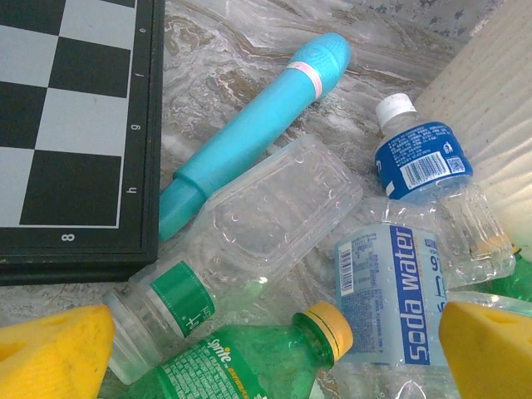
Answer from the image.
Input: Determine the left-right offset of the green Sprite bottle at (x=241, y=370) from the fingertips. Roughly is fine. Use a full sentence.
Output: To line the gripper up with the green Sprite bottle at (x=241, y=370), it needs to move 13 mm to the left.
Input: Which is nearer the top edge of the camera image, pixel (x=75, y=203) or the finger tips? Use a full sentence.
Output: Pixel (x=75, y=203) is closer to the top edge than the finger tips.
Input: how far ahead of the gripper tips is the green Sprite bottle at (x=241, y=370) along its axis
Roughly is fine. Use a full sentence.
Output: Measured along the approach axis, the fingertips are short of the green Sprite bottle at (x=241, y=370) by 21 mm.
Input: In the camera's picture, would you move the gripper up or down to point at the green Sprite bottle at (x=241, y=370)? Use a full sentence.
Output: To point straight at the green Sprite bottle at (x=241, y=370), the robot's hand shifts in its camera picture down.
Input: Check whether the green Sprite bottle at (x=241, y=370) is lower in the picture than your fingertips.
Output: Yes.
